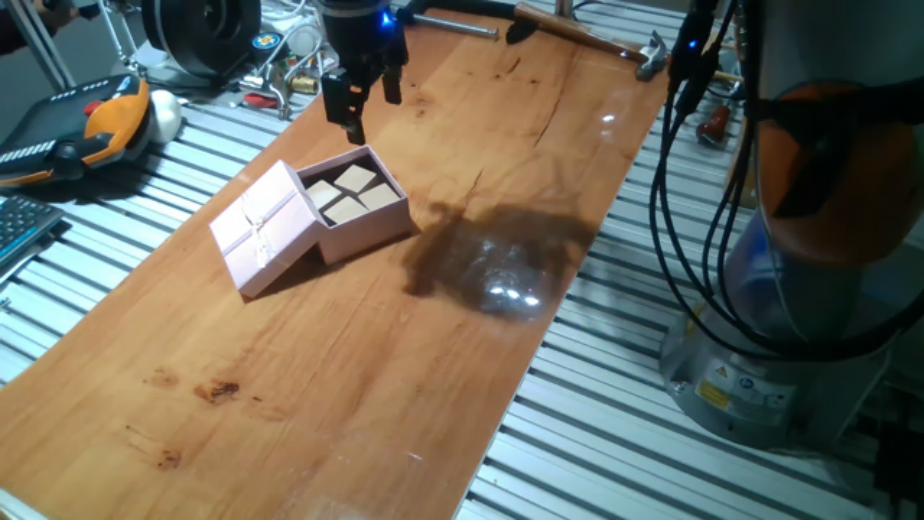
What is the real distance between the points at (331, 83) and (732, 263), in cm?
47.1
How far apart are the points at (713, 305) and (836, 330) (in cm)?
11.6
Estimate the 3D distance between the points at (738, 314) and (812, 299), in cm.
6.9
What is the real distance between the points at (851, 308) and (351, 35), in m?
0.579
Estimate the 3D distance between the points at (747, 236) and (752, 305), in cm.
7.4
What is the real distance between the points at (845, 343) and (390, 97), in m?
0.591
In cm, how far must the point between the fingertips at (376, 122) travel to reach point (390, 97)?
4.4
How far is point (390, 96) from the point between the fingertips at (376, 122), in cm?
4.5
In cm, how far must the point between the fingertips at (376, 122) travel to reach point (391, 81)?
5.5
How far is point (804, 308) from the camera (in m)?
0.650
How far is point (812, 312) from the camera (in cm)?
64.9
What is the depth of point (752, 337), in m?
0.675
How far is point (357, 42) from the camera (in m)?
0.717
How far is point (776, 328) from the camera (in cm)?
65.8
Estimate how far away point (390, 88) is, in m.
0.849
